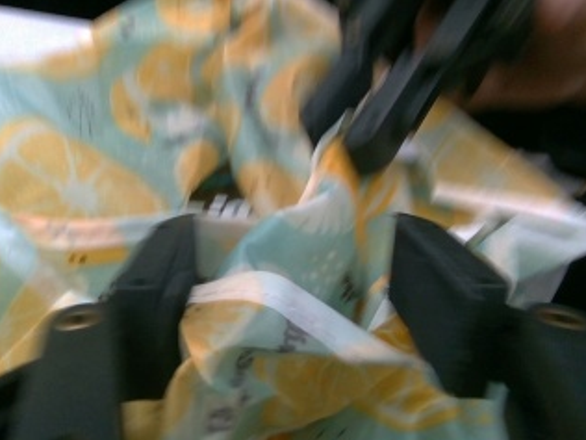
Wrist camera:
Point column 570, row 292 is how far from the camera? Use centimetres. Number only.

42.0

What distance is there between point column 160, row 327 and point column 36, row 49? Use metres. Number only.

0.455

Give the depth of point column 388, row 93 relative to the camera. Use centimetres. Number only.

14.4

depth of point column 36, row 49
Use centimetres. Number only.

39.6

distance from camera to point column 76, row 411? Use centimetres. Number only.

4.5

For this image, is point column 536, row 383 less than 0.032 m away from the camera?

no

